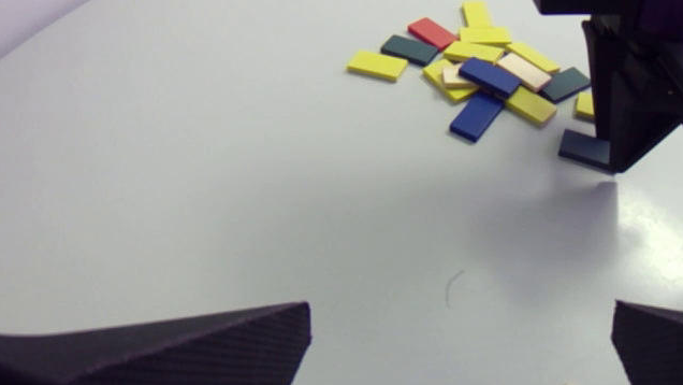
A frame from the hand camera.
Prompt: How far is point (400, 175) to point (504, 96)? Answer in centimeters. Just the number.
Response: 9.5

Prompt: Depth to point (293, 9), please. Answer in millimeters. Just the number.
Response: 440

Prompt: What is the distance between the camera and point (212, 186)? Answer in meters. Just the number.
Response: 0.324

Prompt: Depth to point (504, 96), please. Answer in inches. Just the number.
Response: 12.6

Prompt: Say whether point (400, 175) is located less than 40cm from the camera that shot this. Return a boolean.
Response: True

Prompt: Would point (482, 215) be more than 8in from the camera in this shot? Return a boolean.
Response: True

